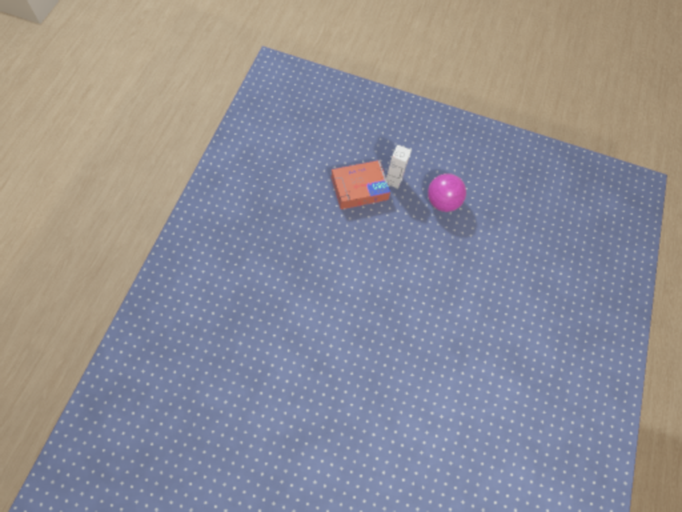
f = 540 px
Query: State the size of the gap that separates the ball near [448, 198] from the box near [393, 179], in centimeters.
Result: ~5 centimetres
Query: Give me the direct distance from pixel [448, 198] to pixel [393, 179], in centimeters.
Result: ~11 centimetres
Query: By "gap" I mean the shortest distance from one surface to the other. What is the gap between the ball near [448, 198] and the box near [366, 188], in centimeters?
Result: ~7 centimetres
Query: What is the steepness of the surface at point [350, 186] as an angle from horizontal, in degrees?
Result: ~0 deg
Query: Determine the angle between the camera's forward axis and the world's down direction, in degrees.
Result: ~24 deg
